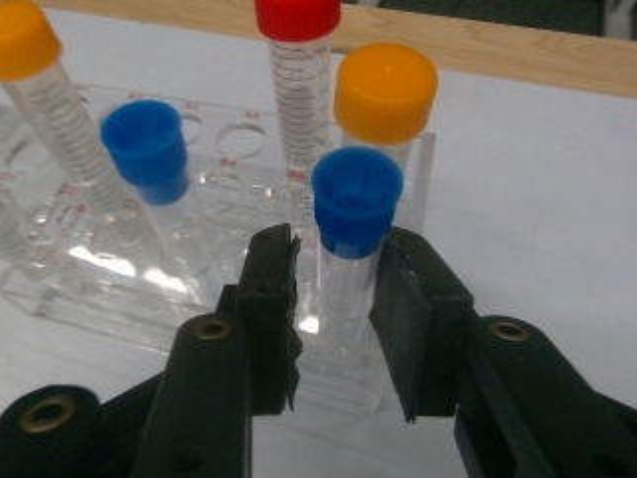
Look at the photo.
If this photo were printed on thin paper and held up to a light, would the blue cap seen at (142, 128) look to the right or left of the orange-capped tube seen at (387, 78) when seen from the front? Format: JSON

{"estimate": "left"}

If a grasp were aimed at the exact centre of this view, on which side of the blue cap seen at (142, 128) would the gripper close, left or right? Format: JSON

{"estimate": "right"}

